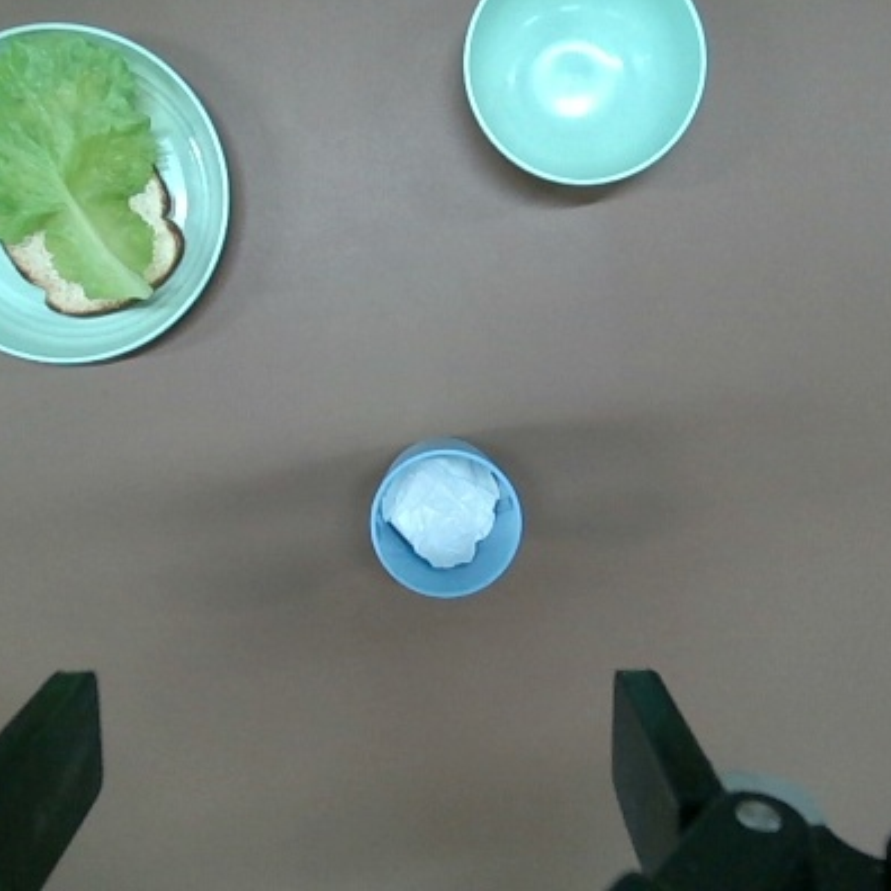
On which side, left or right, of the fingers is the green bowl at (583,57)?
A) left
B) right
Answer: B) right
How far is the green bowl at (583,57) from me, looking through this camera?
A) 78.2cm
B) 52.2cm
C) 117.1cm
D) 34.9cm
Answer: B) 52.2cm
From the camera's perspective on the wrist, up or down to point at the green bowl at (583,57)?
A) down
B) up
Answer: B) up
